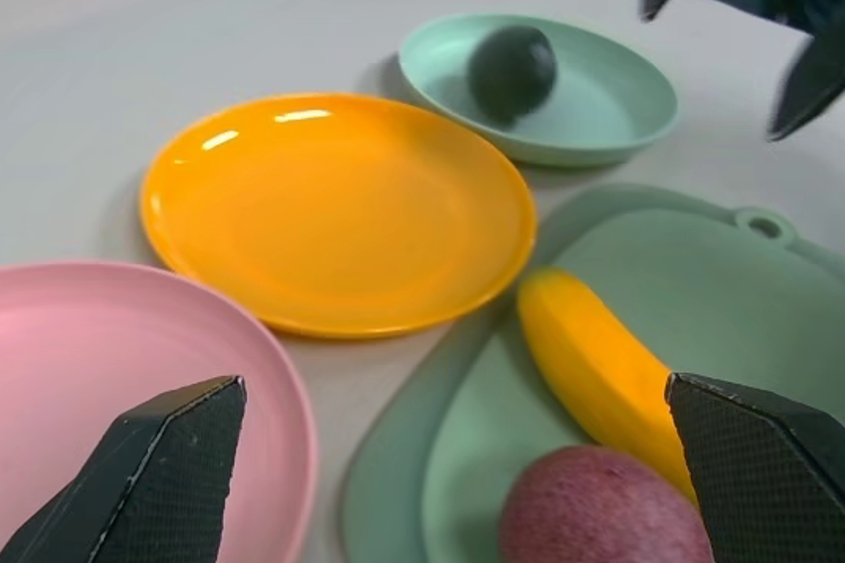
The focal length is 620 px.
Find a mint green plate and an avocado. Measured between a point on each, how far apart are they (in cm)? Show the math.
Mint green plate: at (614, 112), depth ≈ 43.0 cm
Avocado: at (510, 69), depth ≈ 37.9 cm
Difference in the image plane ≈ 8.2 cm
Depth difference = 43.0 − 37.9 = 5.1 cm
Total distance = √(difference in the image plane² + depth difference²) = √(8.2² + 5.1²) = 9.7 cm
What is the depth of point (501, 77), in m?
0.382
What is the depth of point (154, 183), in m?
0.300
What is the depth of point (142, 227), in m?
0.304
